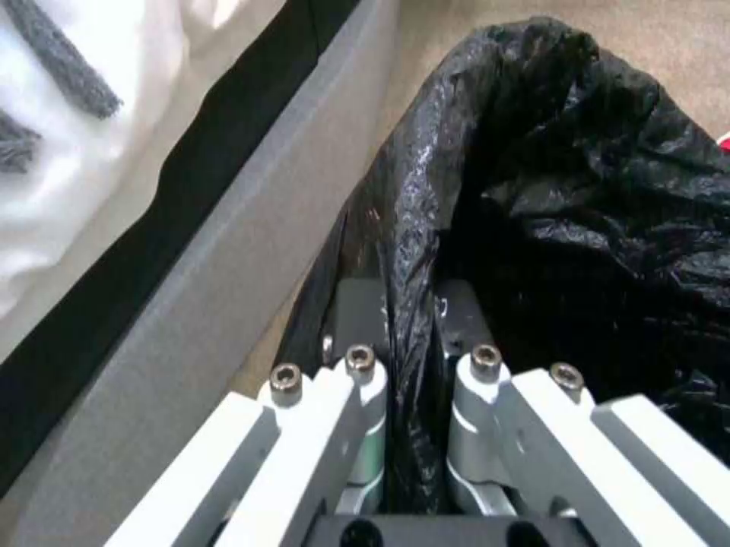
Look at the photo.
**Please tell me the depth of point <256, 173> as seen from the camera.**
Depth: 45.0 centimeters.

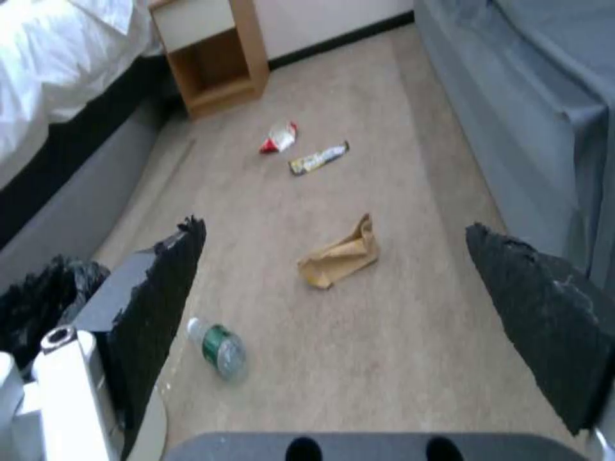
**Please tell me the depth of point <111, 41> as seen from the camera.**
Depth: 120.5 centimeters.

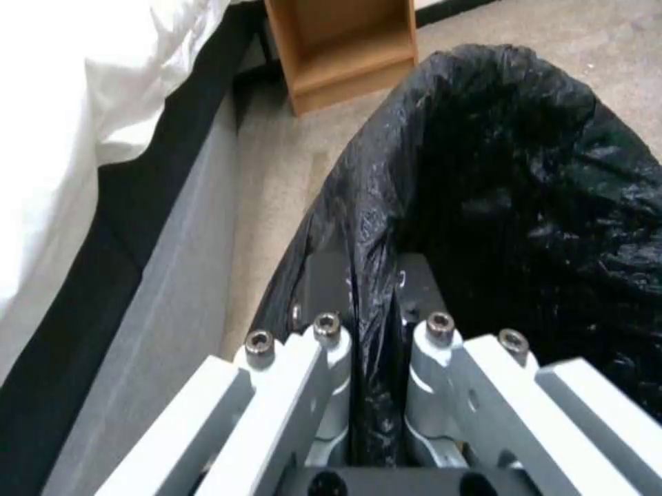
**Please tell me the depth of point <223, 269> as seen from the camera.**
Depth: 68.3 centimeters.

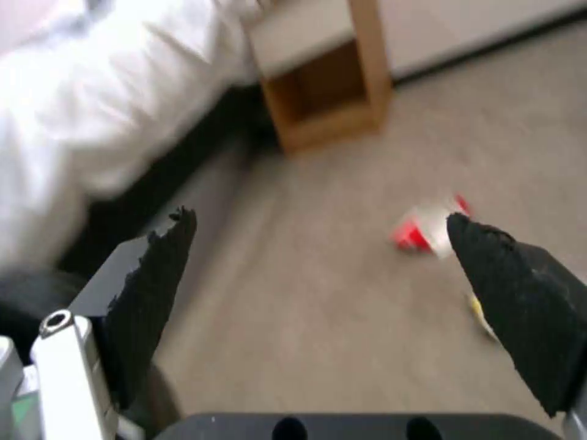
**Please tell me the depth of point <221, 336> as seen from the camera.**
Depth: 69.4 centimeters.

